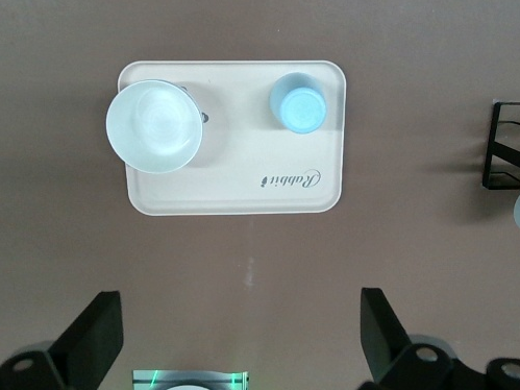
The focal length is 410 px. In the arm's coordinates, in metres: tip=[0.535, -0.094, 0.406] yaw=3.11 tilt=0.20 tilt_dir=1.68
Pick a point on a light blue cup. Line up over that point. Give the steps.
Light blue cup: at (300, 104)
Going straight down, the gripper lands at: (252, 105)
Error right in the picture ≈ 0.058 m
Error up in the picture ≈ 0.016 m
Picture right, in the arm's axes = (cos(yaw), sin(yaw)) = (cos(3.11), sin(3.11)) = (-1.000, 0.032)
Picture up, in the arm's axes = (-sin(yaw), cos(yaw)) = (-0.032, -1.000)
Move = error right × picture right + error up × picture up = 0.058 × (-1.000, 0.032) + 0.016 × (-0.032, -1.000) = (-0.059, -0.014) m
Goal = tip + move = (0.535, -0.094) + (-0.059, -0.014) = (0.476, -0.108) m
Distance to move = √((-0.059)² + (-0.014)²) = 0.061 m
Lined up before moving (within 0.02 m)? 0.061 ≥ 0.02, so no
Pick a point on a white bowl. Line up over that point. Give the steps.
White bowl: at (153, 126)
Going straight down, the gripper lands at: (252, 105)
Error right in the picture ≈ -0.132 m
Error up in the picture ≈ -0.021 m
Picture right, in the arm's axes = (cos(yaw), sin(yaw)) = (cos(3.11), sin(3.11)) = (-1.000, 0.032)
Picture up, in the arm's axes = (-sin(yaw), cos(yaw)) = (-0.032, -1.000)
Move = error right × picture right + error up × picture up = -0.132 × (-1.000, 0.032) + (-0.021) × (-0.032, -1.000) = (0.133, 0.017) m
Goal = tip + move = (0.535, -0.094) + (0.133, 0.017) = (0.668, -0.077) m
Distance to move = √(0.133² + 0.017²) = 0.134 m
Lined up before moving (within 0.02 m)? 0.134 ≥ 0.02, so no
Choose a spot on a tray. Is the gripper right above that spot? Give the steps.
Tray: at (234, 192)
Going straight down, the gripper lands at: (252, 105)
Error right in the picture ≈ -0.029 m
Error up in the picture ≈ -0.126 m
Picture right, in the arm's axes = (cos(yaw), sin(yaw)) = (cos(3.11), sin(3.11)) = (-1.000, 0.032)
Picture up, in the arm's axes = (-sin(yaw), cos(yaw)) = (-0.032, -1.000)
Move = error right × picture right + error up × picture up = -0.029 × (-1.000, 0.032) + (-0.126) × (-0.032, -1.000) = (0.033, 0.125) m
Goal = tip + move = (0.535, -0.094) + (0.033, 0.125) = (0.568, 0.031) m
Distance to move = √(0.033² + 0.125²) = 0.129 m
Lined up (within 0.02 m)? 0.129 ≥ 0.02, so no
